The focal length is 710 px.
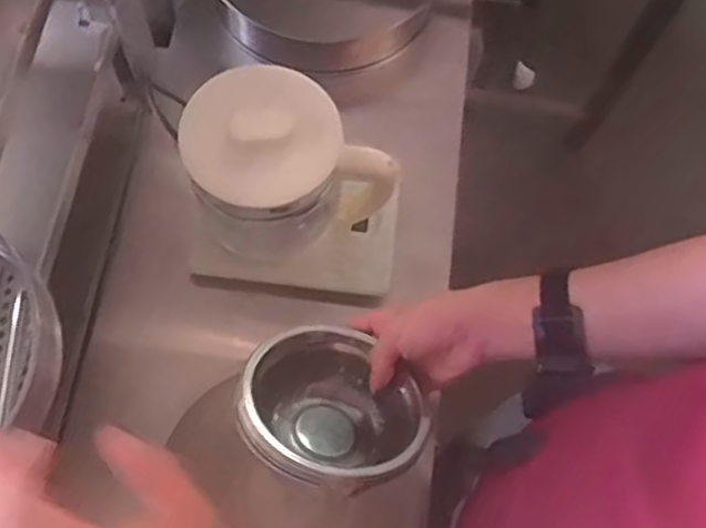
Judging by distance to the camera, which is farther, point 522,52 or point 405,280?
point 522,52

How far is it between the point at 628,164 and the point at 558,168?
0.695 feet

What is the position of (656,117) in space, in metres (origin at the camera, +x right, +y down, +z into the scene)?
(0.882, -0.427, 2.065)

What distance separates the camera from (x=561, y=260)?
2.17 m

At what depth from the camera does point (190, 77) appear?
41.65 inches

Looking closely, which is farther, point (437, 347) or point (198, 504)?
point (437, 347)

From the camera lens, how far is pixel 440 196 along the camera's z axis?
960 millimetres

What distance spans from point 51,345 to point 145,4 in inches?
21.25

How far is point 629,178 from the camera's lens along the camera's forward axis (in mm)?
2091

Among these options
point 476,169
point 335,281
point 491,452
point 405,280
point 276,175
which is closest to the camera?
point 491,452

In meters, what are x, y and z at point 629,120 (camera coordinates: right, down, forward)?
(0.799, -0.415, 2.051)

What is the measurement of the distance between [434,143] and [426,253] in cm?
15.6

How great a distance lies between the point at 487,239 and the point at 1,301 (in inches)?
63.10

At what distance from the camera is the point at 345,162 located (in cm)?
69.9

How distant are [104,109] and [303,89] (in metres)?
0.39

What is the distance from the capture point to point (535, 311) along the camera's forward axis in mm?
548

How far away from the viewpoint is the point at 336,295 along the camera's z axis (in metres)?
0.83

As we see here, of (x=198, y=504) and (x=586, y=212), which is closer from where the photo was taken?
(x=198, y=504)

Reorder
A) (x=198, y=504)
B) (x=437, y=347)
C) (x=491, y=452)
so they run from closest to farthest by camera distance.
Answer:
(x=198, y=504) → (x=491, y=452) → (x=437, y=347)

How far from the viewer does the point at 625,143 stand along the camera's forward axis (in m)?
2.06

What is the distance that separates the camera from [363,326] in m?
0.63

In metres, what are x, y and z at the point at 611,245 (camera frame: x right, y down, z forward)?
(0.778, -0.055, 2.148)

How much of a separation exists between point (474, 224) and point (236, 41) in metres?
1.25
